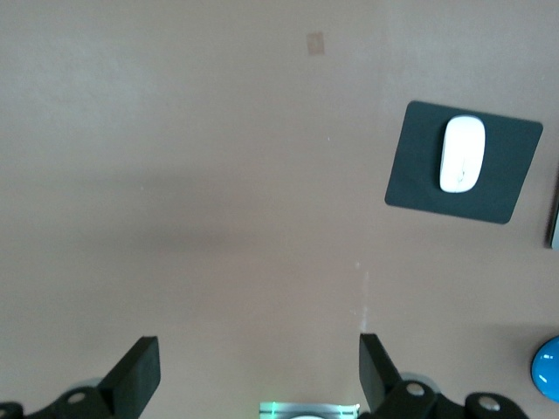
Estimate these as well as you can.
> Can I get the width of the white mouse (millimetres)?
60 millimetres.
